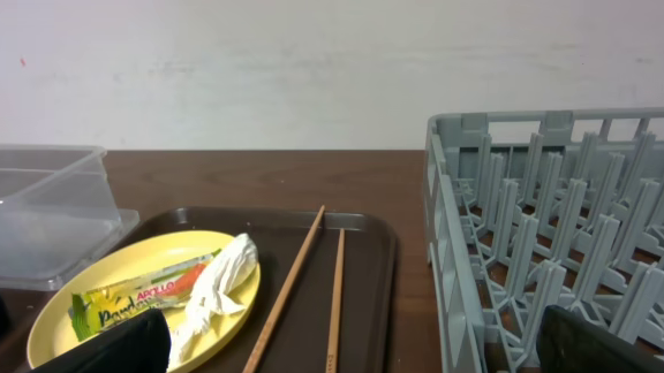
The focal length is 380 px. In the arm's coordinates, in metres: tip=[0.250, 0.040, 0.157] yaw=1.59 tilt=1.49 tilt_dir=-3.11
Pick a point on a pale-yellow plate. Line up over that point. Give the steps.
Pale-yellow plate: at (158, 252)
Going straight down, the gripper lands: below the image
Offset right in the image: about -0.209 m
Offset up in the image: about 0.243 m
Image right, in the arm's axes = (cos(yaw), sin(yaw)) = (cos(1.59), sin(1.59)) = (-0.019, 1.000)
Image up, in the arm's axes = (-sin(yaw), cos(yaw)) = (-1.000, -0.019)
Move = offset right * image right + offset up * image up = -0.209 * (-0.019, 1.000) + 0.243 * (-1.000, -0.019) = (-0.239, -0.214) m
Target = tip + move = (0.250, 0.040) + (-0.239, -0.214) = (0.011, -0.174) m
Distance to move = sqrt((-0.239)^2 + (-0.214)^2) = 0.321 m
Already lined up (within 0.02 m)? 0.321 >= 0.02, so no
